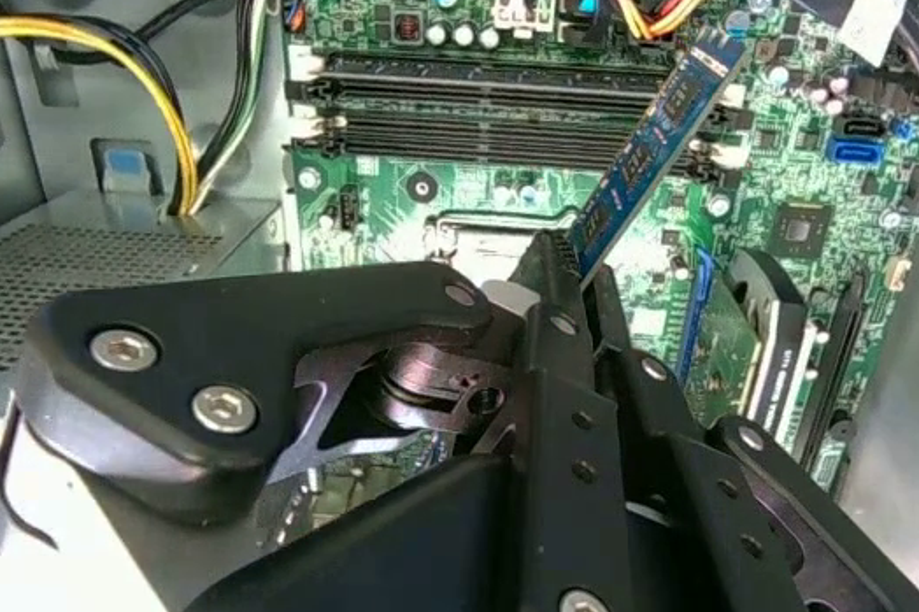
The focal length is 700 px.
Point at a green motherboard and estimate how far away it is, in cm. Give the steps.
Pixel: (428, 156)
Endpoints: (285, 19), (903, 281)
Size in the image = √((903 - 285)² + (281 - 19)²) = 671 px
Physical size ≈ 24.9 cm
Distance from the camera = focal length × physical size / size in the image = 700 × 24.9 / 671 = 26.0 cm
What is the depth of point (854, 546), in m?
0.10
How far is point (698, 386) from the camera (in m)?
0.27
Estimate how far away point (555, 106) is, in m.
0.25
